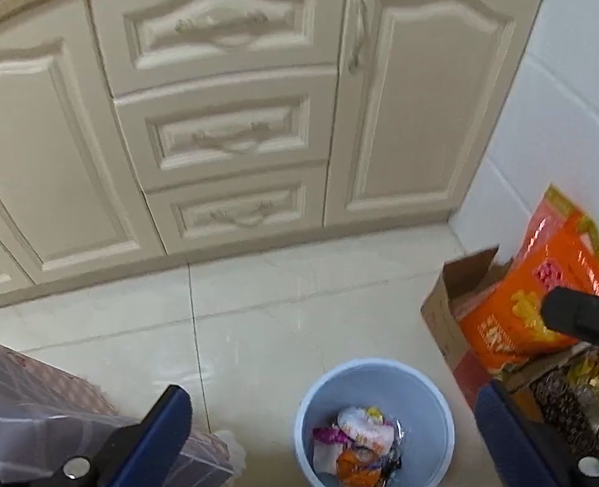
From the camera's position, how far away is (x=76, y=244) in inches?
32.44

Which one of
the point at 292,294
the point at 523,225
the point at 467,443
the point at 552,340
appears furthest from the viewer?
the point at 292,294

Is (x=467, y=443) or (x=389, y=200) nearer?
(x=467, y=443)

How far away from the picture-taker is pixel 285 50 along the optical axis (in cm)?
60.1

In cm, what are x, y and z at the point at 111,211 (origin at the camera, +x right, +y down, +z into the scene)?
(-42.2, -8.0, 78.2)

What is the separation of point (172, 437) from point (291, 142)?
0.721 m

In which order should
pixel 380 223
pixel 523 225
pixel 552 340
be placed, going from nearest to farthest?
pixel 552 340 < pixel 523 225 < pixel 380 223

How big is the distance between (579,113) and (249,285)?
871 mm

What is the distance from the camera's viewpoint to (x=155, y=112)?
0.632 m

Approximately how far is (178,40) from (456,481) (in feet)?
3.361

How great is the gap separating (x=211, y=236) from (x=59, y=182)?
1.311 feet

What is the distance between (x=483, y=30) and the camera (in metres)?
0.609

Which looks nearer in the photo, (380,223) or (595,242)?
(595,242)

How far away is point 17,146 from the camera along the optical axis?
57.6cm

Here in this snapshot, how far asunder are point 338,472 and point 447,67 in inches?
33.19

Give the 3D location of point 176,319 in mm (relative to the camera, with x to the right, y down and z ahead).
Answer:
(-315, 187, 922)

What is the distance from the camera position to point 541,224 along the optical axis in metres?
0.653

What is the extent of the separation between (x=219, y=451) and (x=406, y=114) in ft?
2.355

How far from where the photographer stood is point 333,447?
26.73 inches

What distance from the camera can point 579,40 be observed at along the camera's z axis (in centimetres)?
49.7

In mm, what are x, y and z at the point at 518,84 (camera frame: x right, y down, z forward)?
(477, -374, 703)

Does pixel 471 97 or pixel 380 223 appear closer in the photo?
pixel 471 97

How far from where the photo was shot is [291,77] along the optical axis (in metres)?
0.646
